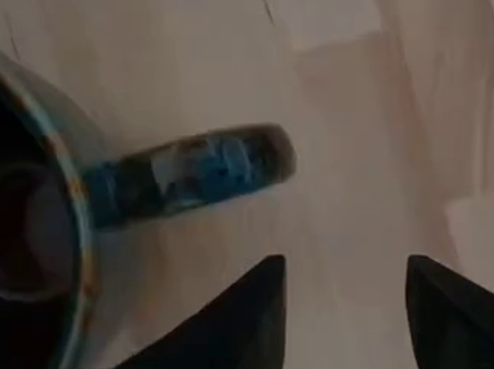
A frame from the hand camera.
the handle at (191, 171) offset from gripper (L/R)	left by 34 millimeters
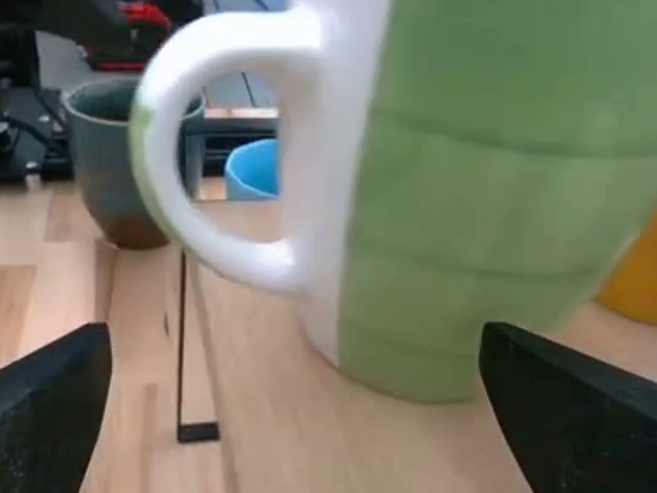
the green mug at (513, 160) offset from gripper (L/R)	right by 34 millimeters
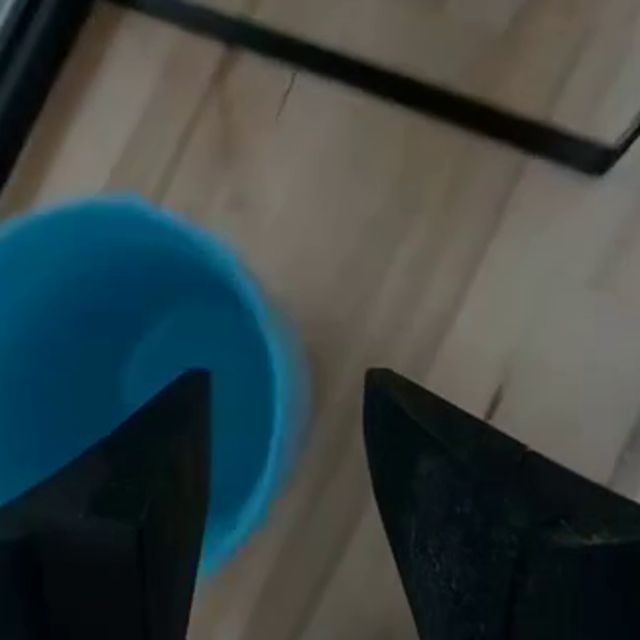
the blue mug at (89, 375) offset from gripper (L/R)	left by 54 millimeters
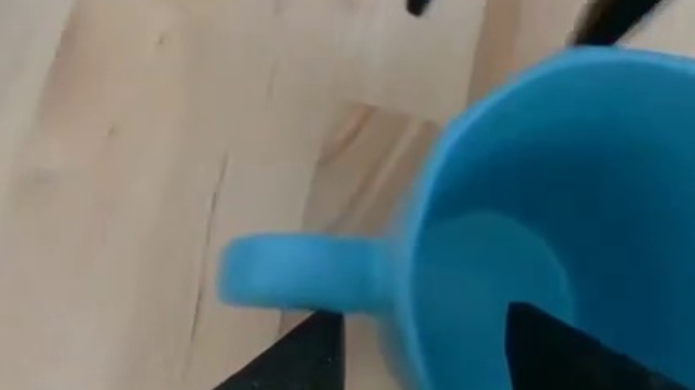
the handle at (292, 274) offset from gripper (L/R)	left by 26 millimeters
